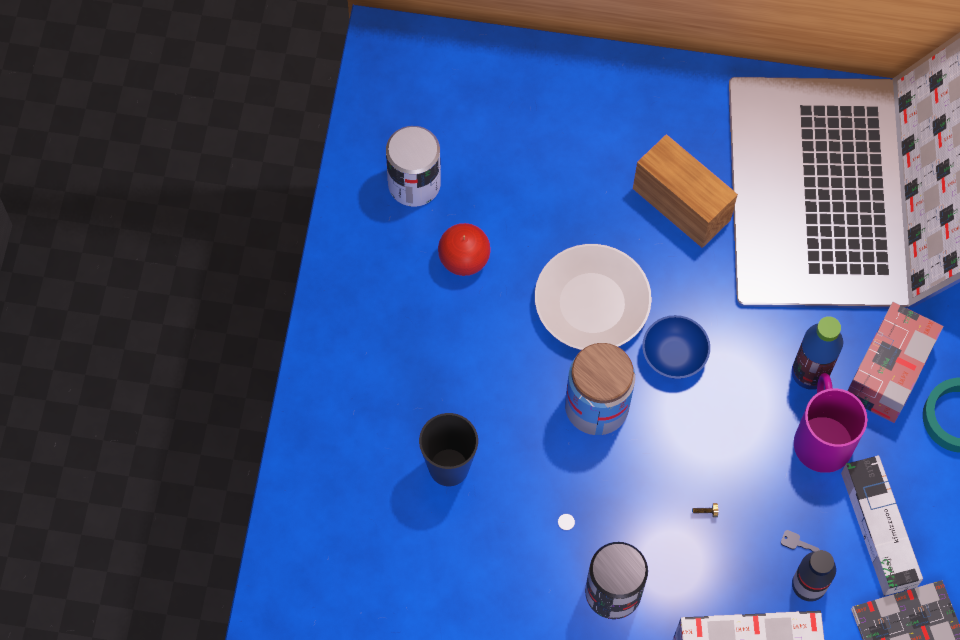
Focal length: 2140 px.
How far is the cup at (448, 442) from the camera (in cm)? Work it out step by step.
True size ≈ 9.8 cm
Edge pixels: (448, 413), (448, 485)
Size in pixels = 485 - 413 = 72 px
Depth = focal length * true size / size in pixels = 2140 * 9.8 / 72 = 291.3 cm
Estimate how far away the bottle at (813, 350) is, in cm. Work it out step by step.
True size ≈ 4.9 cm
Edge pixels: (801, 345), (836, 360)
Size in pixels = sqrt((836 - 801)^2 + (360 - 345)^2) = 38 px
Depth = focal length * true size / size in pixels = 2140 * 4.9 / 38 = 275.9 cm
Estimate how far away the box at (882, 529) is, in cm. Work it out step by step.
True size ≈ 18.0 cm
Edge pixels: (859, 460), (904, 590)
Size in pixels = sqrt((904 - 859)^2 + (590 - 460)^2) = 138 px
Depth = focal length * true size / size in pixels = 2140 * 18.0 / 138 = 279.1 cm
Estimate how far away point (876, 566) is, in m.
2.795
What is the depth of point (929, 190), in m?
2.947
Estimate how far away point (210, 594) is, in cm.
347.4
